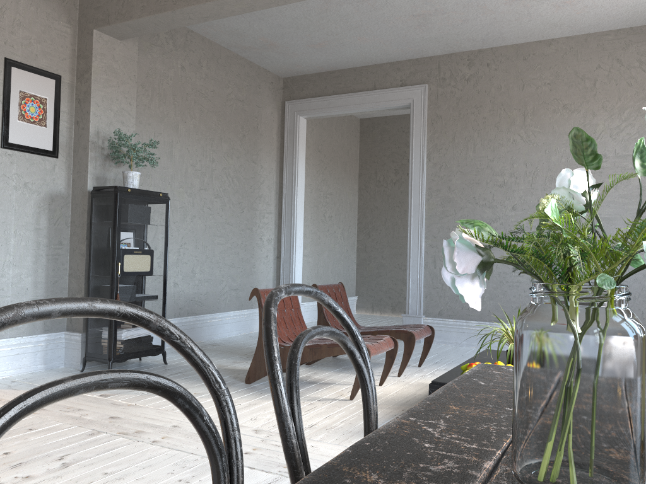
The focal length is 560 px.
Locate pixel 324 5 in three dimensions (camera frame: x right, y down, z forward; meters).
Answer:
(-0.21, -2.21, 5.23)

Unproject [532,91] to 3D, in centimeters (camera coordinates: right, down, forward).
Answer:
(196, -160, 593)

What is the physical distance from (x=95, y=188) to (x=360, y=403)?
266cm

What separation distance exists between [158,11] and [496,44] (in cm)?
356

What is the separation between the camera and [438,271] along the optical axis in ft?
20.8

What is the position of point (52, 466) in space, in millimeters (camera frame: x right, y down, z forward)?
(-1307, 998, 2479)

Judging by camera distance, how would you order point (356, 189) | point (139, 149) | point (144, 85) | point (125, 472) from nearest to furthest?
point (125, 472)
point (139, 149)
point (144, 85)
point (356, 189)

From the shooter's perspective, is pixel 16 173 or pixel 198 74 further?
pixel 198 74

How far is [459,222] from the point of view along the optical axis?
668 millimetres

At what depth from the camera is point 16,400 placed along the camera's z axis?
538 mm

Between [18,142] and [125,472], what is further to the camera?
[18,142]

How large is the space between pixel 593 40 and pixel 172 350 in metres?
5.23

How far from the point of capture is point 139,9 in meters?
4.35

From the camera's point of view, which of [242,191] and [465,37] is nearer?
[465,37]

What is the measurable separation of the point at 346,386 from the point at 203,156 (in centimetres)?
316

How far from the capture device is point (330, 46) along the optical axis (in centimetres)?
623

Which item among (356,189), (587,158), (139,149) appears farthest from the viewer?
(356,189)

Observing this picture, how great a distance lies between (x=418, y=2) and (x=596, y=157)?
500cm

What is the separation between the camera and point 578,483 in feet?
1.78

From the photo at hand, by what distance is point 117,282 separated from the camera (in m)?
4.31

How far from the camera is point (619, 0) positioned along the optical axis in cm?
496

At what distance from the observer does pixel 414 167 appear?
21.2 feet

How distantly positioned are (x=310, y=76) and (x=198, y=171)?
7.05 feet
